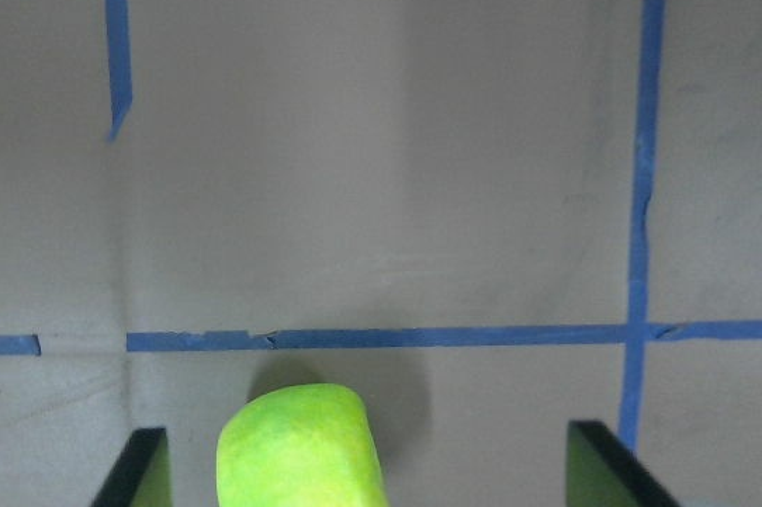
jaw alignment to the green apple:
1.9 centimetres to the left, 6.4 centimetres down
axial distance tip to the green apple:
9.8 centimetres
